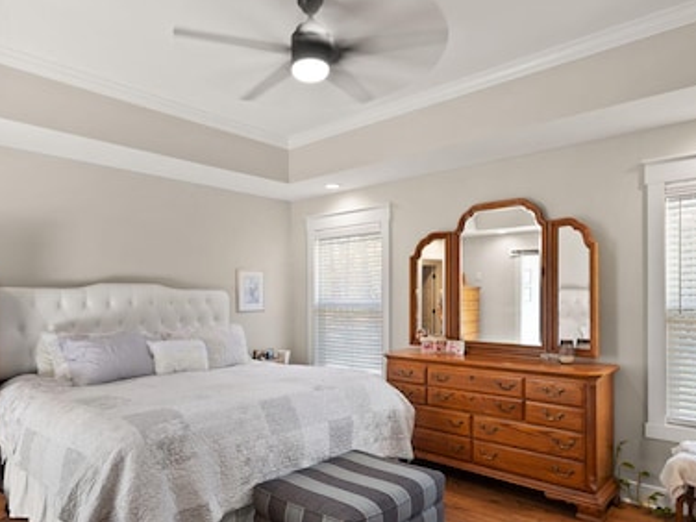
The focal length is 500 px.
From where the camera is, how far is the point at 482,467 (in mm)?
3593

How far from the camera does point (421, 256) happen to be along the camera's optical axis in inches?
180

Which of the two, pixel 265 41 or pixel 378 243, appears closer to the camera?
pixel 265 41

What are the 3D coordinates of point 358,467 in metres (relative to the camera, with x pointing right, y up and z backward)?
(0.05, -1.10, -2.60)

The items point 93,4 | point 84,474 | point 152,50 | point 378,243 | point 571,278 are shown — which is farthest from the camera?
point 378,243

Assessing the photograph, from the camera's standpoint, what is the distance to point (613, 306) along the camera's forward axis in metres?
3.64

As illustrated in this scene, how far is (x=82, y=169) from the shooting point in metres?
3.96

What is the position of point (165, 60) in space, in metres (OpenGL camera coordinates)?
(-1.16, 1.25, -3.18)

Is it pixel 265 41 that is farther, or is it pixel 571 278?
pixel 571 278

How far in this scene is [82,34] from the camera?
9.21 ft

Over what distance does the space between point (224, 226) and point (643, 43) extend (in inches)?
142

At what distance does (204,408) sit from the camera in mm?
2430

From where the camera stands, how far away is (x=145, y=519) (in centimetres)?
193

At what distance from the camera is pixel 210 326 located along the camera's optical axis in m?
4.20

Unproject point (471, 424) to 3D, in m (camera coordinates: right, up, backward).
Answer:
(0.88, -1.20, -3.66)

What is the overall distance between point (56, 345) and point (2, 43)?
1851 mm

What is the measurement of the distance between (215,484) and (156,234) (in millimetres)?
2797

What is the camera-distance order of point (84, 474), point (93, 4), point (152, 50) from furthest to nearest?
point (152, 50) → point (93, 4) → point (84, 474)

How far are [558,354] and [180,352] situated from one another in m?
2.76

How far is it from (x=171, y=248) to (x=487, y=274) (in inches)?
110

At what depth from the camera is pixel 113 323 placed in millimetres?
3914

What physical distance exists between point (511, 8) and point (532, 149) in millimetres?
1331

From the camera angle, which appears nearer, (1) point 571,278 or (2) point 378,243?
(1) point 571,278
